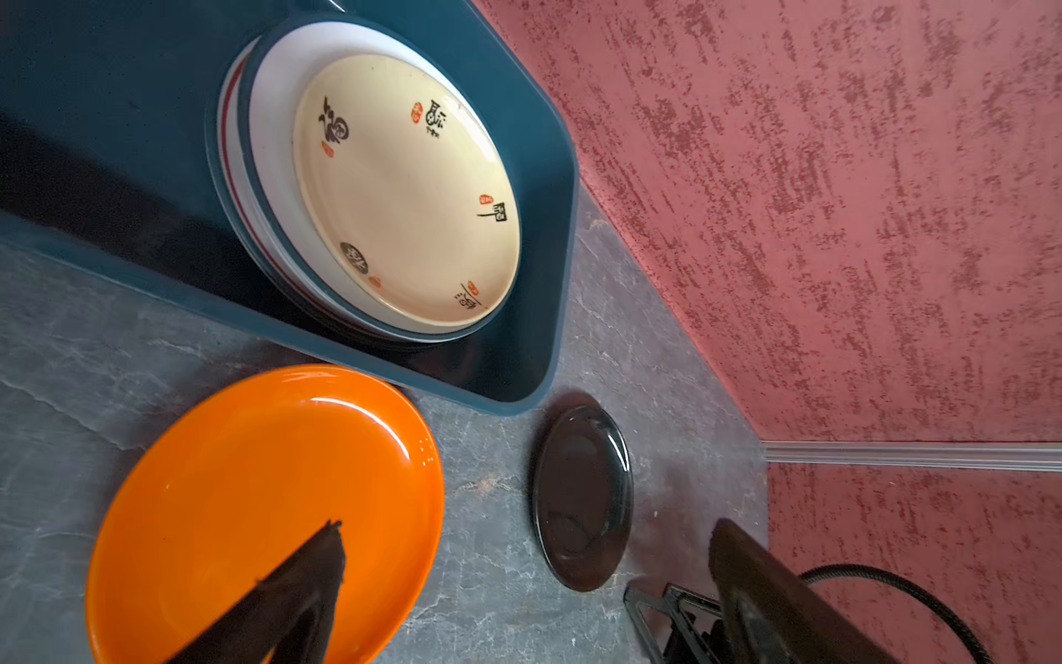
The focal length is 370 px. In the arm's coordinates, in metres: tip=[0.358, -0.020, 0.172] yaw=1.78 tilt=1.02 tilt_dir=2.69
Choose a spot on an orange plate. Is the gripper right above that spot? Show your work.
Orange plate: pixel (259, 505)
Spot straight below the gripper: (316, 493)
Error right in the image ≈ -0.025 m
Error up in the image ≈ -0.003 m
Image right, in the arm's axes = (cos(yaw), sin(yaw)) = (cos(1.78), sin(1.78)) = (-0.208, 0.978)
Image up, in the arm's axes = (-sin(yaw), cos(yaw)) = (-0.978, -0.208)
Move = error right × image right + error up × image up = -0.025 × (-0.208, 0.978) + (-0.003) × (-0.978, -0.208) = (0.008, -0.024) m
New position = tip + move = (0.358, -0.020) + (0.008, -0.024) = (0.366, -0.044) m
Distance to move = √(0.008² + (-0.024)²) = 0.025 m
Lined up (within 0.02 m)? 0.025 ≥ 0.02, so no
